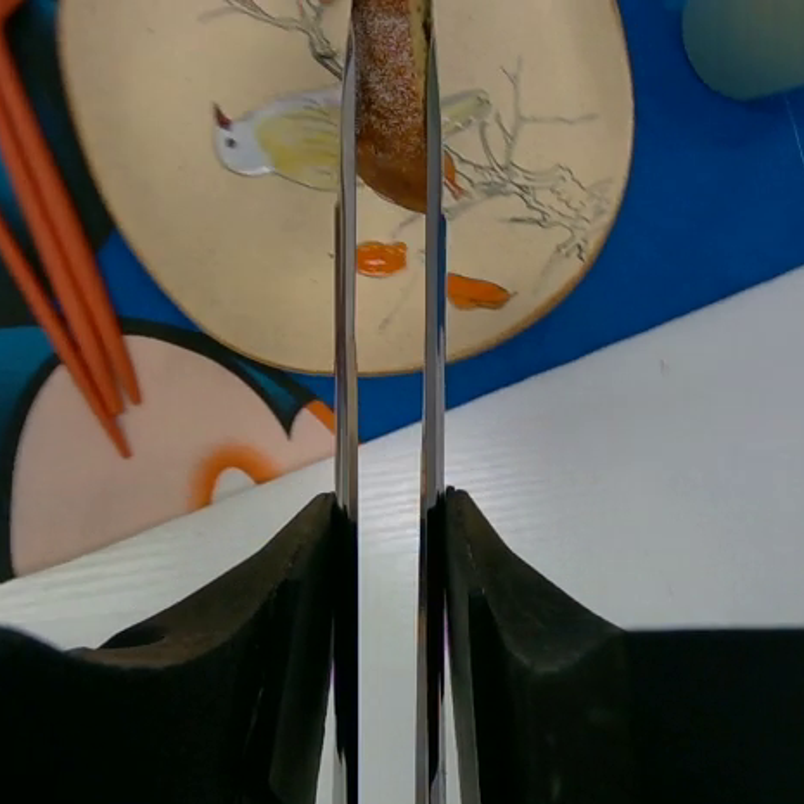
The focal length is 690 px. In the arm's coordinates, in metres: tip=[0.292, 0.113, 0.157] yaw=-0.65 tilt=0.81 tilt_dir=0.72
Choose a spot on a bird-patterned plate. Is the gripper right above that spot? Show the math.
Bird-patterned plate: at (223, 225)
Spot straight below the gripper: (338, 444)
Error right in the picture ≈ -0.040 m
Error up in the picture ≈ 0.081 m
Picture right, in the arm's axes = (cos(yaw), sin(yaw)) = (cos(-0.65), sin(-0.65)) = (0.796, -0.605)
Picture up, in the arm's axes = (-sin(yaw), cos(yaw)) = (0.605, 0.796)
Move = error right · picture right + error up · picture up = -0.040 · (0.796, -0.605) + 0.081 · (0.605, 0.796) = (0.017, 0.089) m
Target = tip + move = (0.292, 0.113) + (0.017, 0.089) = (0.309, 0.202) m
Distance to move = √(0.017² + 0.089²) = 0.091 m
Lined up (within 0.02 m)? 0.091 ≥ 0.02, so no
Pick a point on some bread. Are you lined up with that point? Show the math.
Bread: at (391, 108)
Spot straight below the gripper: (338, 444)
Error right in the picture ≈ 0.002 m
Error up in the picture ≈ 0.087 m
Picture right, in the arm's axes = (cos(yaw), sin(yaw)) = (cos(-0.65), sin(-0.65)) = (0.796, -0.605)
Picture up, in the arm's axes = (-sin(yaw), cos(yaw)) = (0.605, 0.796)
Move = error right · picture right + error up · picture up = 0.002 · (0.796, -0.605) + 0.087 · (0.605, 0.796) = (0.054, 0.068) m
Target = tip + move = (0.292, 0.113) + (0.054, 0.068) = (0.346, 0.181) m
Distance to move = √(0.054² + 0.068²) = 0.087 m
Lined up (within 0.02 m)? 0.087 ≥ 0.02, so no
